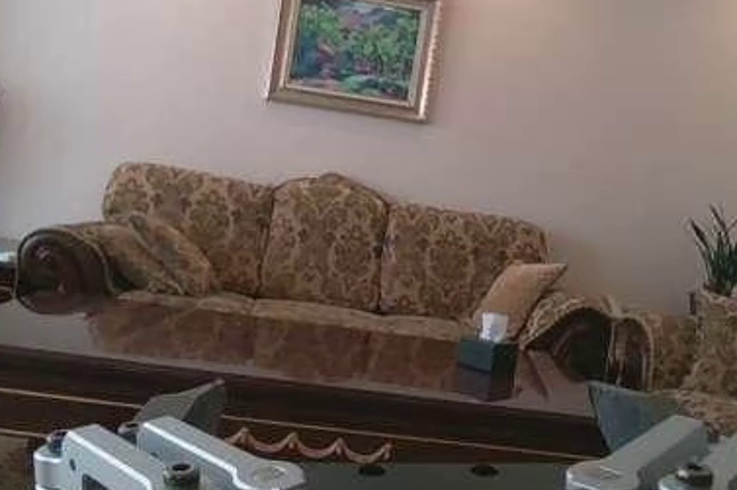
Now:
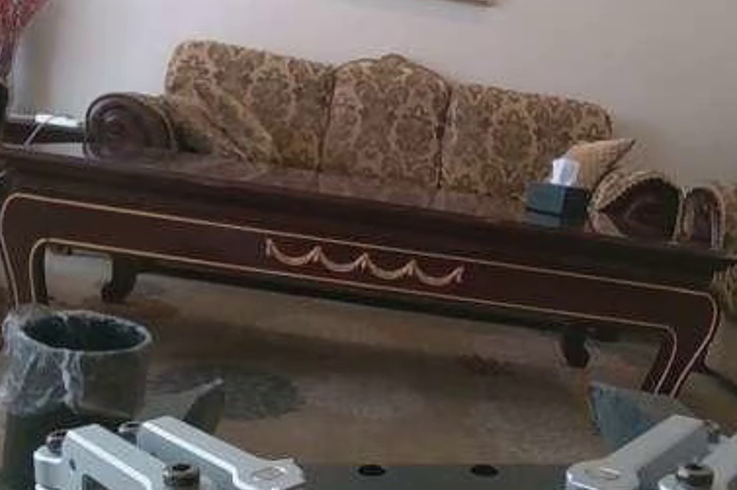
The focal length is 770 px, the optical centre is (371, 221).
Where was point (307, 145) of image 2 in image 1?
[246, 268]
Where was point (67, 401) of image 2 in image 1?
out of view
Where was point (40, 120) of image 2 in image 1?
out of view
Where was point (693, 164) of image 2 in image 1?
[626, 276]
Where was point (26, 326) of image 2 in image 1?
out of view
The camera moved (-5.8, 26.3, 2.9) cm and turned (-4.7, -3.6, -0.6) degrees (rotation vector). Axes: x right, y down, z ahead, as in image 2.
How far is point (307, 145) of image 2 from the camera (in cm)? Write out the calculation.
In image 1: (246, 268)
Lens distortion: small
Without the rotation = (246, 268) rotated by (4.7, 3.6, 0.6) degrees = (295, 204)
Disparity in y = 204 − 145 = 59 px
Pixels from centre = 204 − 221 = -17 px
Depth = (focal length × move down − pixels from centre × move ahead) ÷ disparity = (770 × 26.3 − (-17) × 2.9) ÷ 59 = (20251 − (-49.3)) ÷ 59 = 20300.3 ÷ 59 = 344.1 cm
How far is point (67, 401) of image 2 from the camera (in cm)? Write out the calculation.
In image 1: out of view, so can't triangulate
Depth by eye ≈ 114.7 cm
